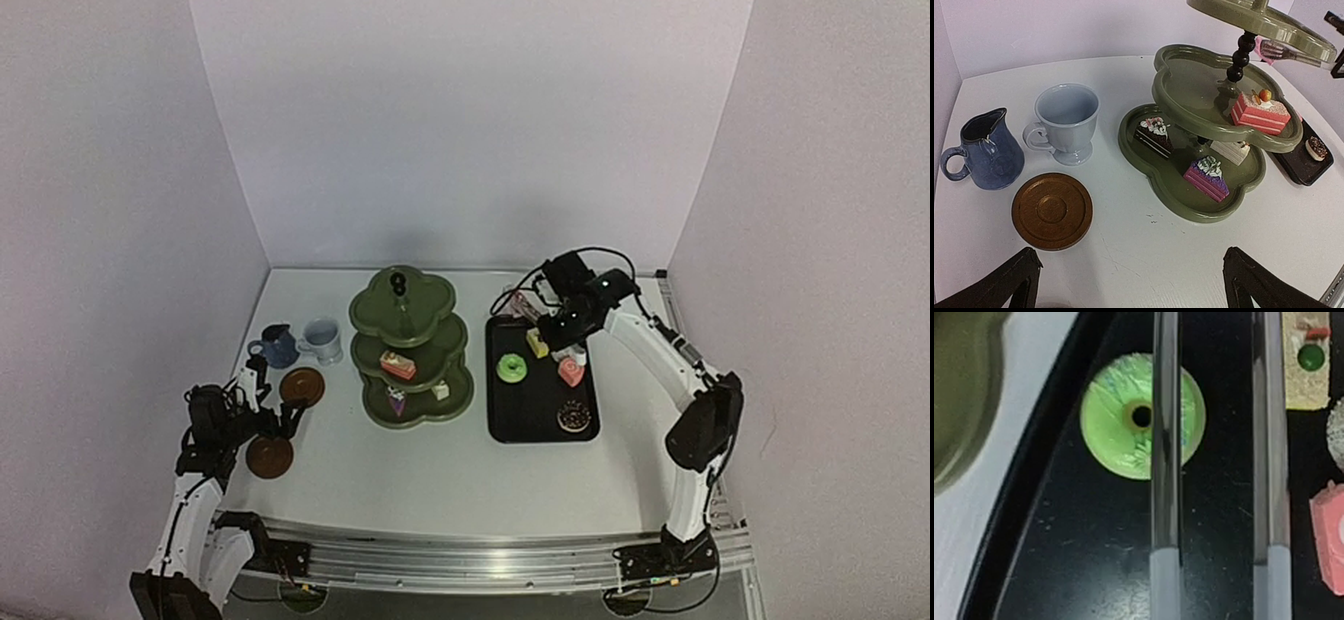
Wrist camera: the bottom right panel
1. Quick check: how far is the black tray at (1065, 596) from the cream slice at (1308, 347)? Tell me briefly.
Close to 20.2 centimeters.
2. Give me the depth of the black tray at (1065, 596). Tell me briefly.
Looks like 30.3 centimeters.
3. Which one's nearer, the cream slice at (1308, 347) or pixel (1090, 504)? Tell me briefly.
The cream slice at (1308, 347), it seems.
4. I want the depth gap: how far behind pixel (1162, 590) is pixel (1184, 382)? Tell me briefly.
It's 18.8 centimeters deeper.
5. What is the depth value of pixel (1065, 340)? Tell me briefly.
That's 27.6 centimeters.
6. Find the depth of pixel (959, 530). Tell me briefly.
Around 31.1 centimeters.
